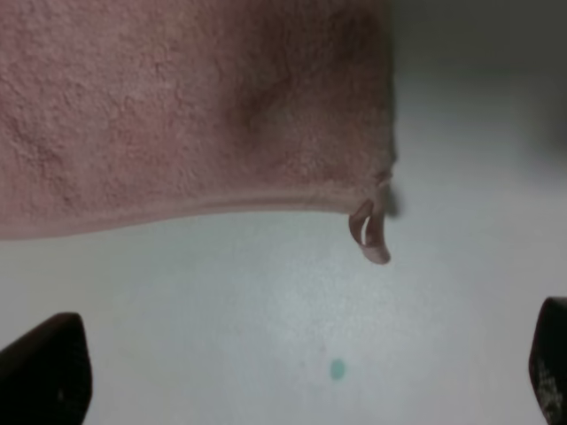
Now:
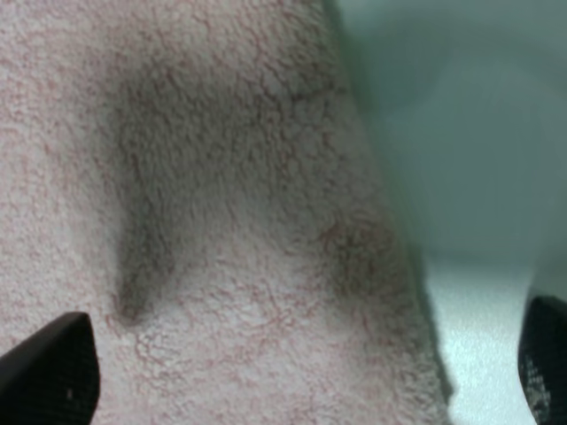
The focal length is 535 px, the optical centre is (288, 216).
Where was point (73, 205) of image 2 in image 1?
out of view
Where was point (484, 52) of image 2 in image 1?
out of view
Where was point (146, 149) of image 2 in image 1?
out of view
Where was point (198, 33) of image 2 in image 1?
out of view
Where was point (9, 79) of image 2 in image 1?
out of view
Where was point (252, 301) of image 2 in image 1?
[274, 59]
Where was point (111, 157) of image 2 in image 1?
out of view
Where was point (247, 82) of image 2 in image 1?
out of view
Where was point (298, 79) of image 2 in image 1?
out of view
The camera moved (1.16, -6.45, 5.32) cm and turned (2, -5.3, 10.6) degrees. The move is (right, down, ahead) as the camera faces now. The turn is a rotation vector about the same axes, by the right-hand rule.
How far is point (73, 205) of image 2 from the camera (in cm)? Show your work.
In image 1: out of view, so can't triangulate
Estimated depth ≈ 13.1 cm
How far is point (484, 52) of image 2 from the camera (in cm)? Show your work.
In image 1: out of view, so can't triangulate
Estimated depth ≈ 10.1 cm
